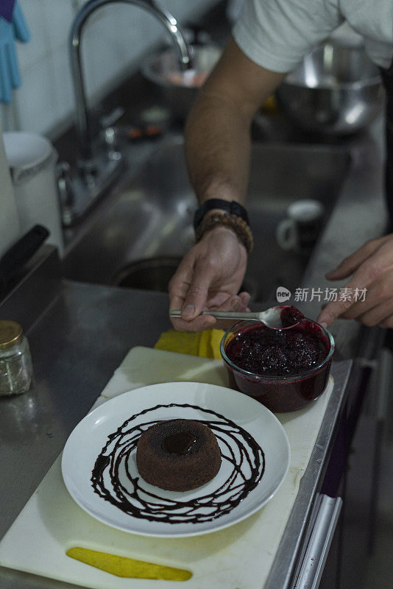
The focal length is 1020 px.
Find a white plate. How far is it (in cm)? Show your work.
Pixel: (170, 408)
Endpoints: (62, 468), (287, 448)
Apparent size = sqrt((287 - 62)^2 + (468 - 448)^2) = 226 px
Actual size ≈ 27.7 cm
Depth = focal length * actual size / apparent size = 1020 * 27.7 / 226 = 125.0 cm
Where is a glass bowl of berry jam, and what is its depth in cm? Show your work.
Pixel: (278, 361)
Endpoints: (222, 355), (330, 367)
Apparent size = sqrt((330 - 222)^2 + (367 - 355)^2) = 109 px
Actual size ≈ 13.9 cm
Depth = focal length * actual size / apparent size = 1020 * 13.9 / 109 = 130.1 cm
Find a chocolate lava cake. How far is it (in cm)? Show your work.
Pixel: (178, 455)
Endpoints: (136, 456), (220, 453)
Apparent size = sqrt((220 - 136)^2 + (456 - 453)^2) = 84 px
Actual size ≈ 9.9 cm
Depth = focal length * actual size / apparent size = 1020 * 9.9 / 84 = 120.2 cm
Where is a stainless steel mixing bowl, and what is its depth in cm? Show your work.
Pixel: (333, 91)
Endpoints: (279, 104), (380, 79)
Apparent size = sqrt((380 - 279)^2 + (104 - 79)^2) = 104 px
Actual size ≈ 22.6 cm
Depth = focal length * actual size / apparent size = 1020 * 22.6 / 104 = 221.7 cm
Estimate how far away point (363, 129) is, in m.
2.32
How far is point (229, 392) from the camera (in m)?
1.33
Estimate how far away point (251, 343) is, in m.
1.36
